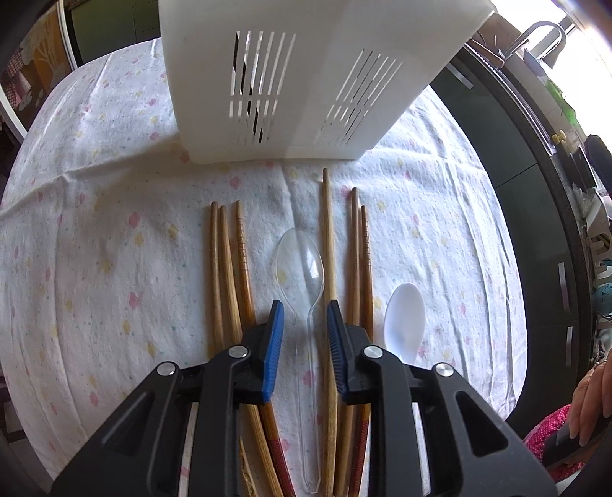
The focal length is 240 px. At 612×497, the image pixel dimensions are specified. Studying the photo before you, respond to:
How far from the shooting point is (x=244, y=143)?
0.419 feet

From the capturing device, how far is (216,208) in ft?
0.431

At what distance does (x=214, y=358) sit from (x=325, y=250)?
92mm

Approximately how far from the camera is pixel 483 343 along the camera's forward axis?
16.5 centimetres

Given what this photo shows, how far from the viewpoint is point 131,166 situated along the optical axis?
124mm

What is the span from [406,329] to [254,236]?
0.384 ft

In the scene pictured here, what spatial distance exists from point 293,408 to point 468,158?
0.326 meters

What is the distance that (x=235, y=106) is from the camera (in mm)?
97

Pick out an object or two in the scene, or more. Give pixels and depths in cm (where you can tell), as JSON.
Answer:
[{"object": "clear plastic spoon", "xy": [300, 260]}, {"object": "white spoon", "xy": [404, 317], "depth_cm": 14.5}]

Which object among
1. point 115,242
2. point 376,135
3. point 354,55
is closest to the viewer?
point 354,55

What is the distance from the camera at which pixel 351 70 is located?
8.4 cm

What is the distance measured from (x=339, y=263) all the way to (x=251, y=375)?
9.0 cm

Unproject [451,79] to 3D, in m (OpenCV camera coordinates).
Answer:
(0.379, -0.440, 0.392)

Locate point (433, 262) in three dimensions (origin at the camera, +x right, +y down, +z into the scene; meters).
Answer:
(0.104, 0.009, 0.168)

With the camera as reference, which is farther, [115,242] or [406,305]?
[406,305]

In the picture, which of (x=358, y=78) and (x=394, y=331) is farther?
(x=394, y=331)

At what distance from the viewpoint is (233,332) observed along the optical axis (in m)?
0.116

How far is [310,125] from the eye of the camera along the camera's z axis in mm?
123
